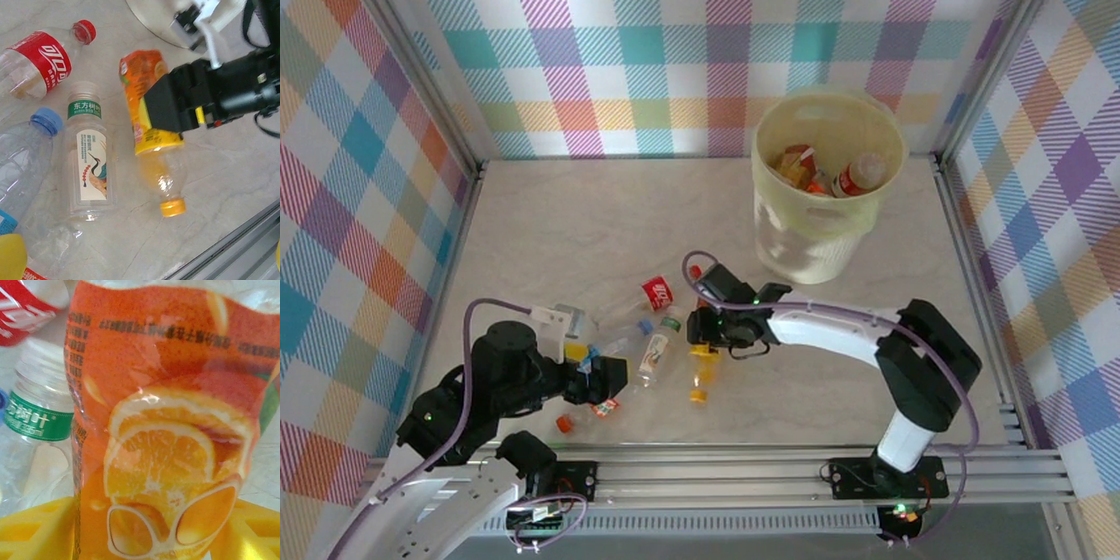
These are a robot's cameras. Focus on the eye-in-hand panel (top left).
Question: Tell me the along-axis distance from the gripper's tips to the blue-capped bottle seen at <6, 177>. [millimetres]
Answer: Approx. 122 millimetres

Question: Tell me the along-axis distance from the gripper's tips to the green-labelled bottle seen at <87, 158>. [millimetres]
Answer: Approx. 158 millimetres

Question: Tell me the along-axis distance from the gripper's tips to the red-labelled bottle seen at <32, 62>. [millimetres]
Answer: Approx. 211 millimetres

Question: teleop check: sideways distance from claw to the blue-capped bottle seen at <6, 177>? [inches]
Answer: Left by 5.0 inches

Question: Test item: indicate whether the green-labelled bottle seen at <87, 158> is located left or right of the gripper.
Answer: Left

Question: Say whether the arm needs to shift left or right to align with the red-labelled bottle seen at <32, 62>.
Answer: Left

